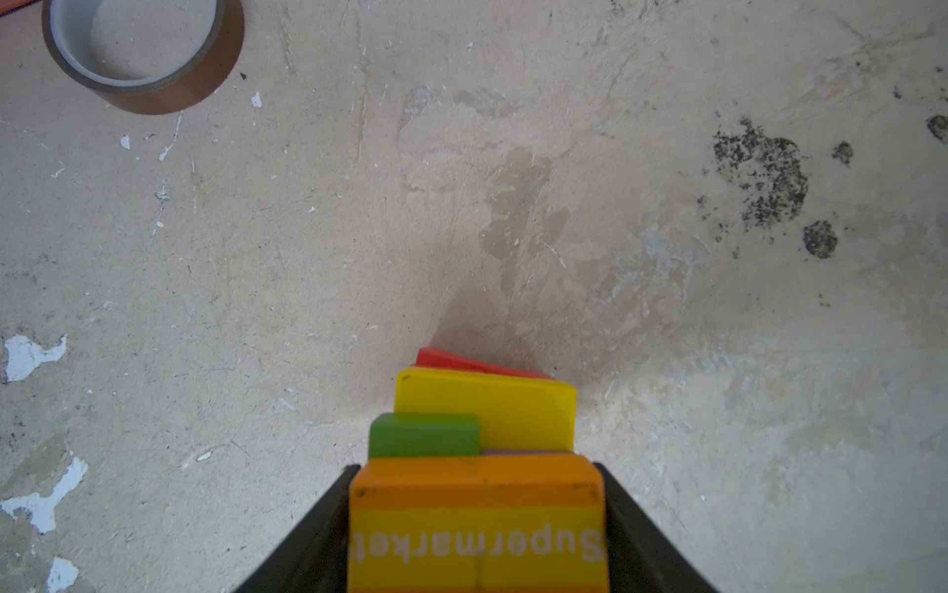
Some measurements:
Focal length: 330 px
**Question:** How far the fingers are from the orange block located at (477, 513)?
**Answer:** 2.1 centimetres

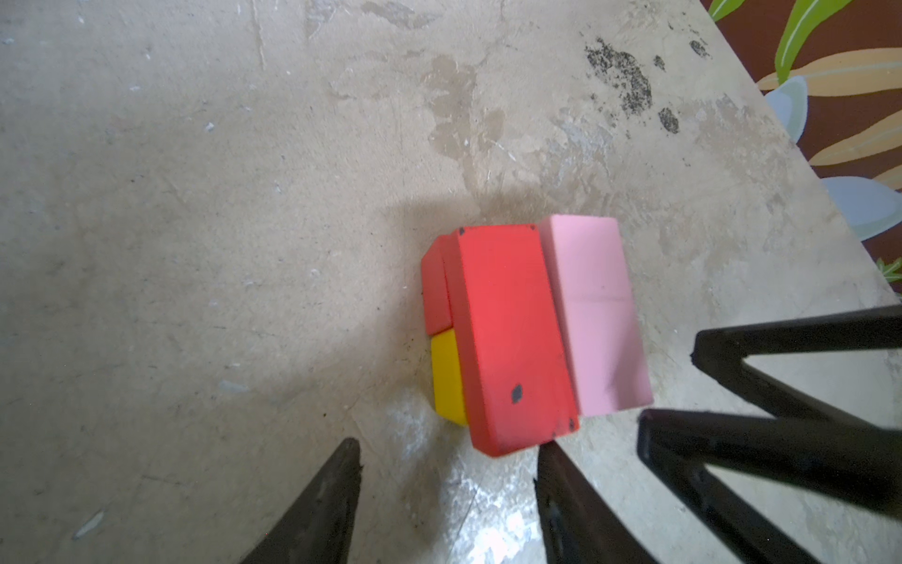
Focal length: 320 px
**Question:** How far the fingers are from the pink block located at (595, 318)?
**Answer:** 6.2 centimetres

